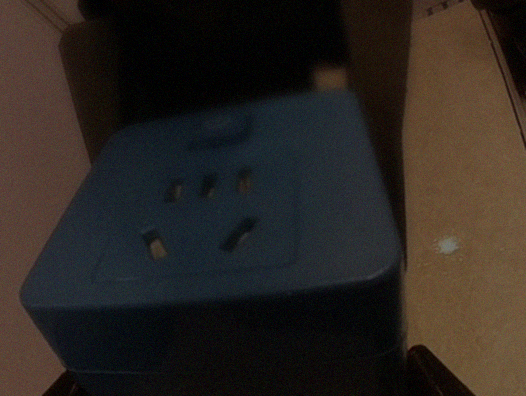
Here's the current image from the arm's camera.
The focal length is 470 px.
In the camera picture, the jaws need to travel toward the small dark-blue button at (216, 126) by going up.
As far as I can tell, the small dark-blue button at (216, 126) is 4 inches from the camera.
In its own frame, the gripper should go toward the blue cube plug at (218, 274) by 0 inches to the left and 2 inches up.
